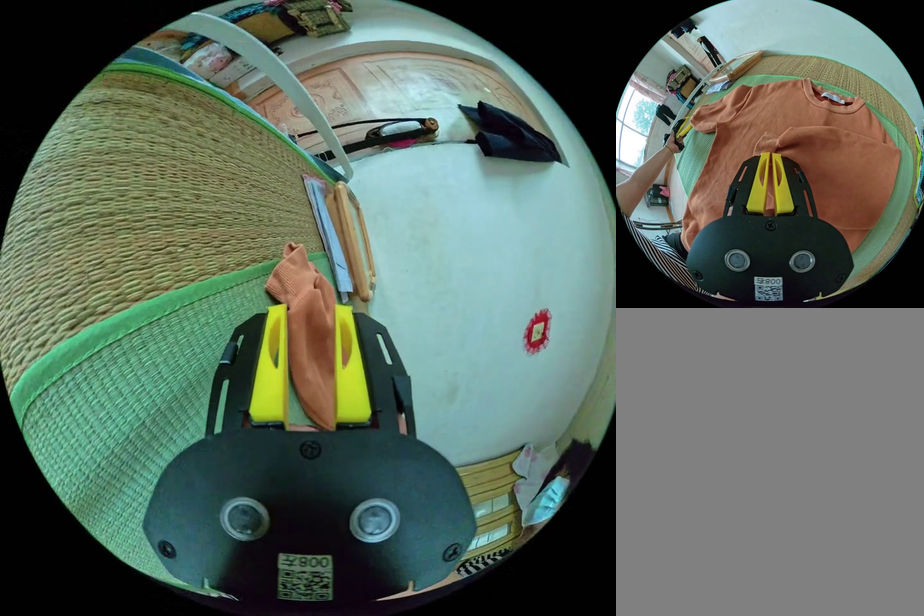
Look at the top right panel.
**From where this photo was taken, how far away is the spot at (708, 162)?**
291 mm

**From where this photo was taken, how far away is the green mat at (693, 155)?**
361 mm

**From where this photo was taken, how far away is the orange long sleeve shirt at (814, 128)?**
188 mm

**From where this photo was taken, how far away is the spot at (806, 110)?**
229 mm

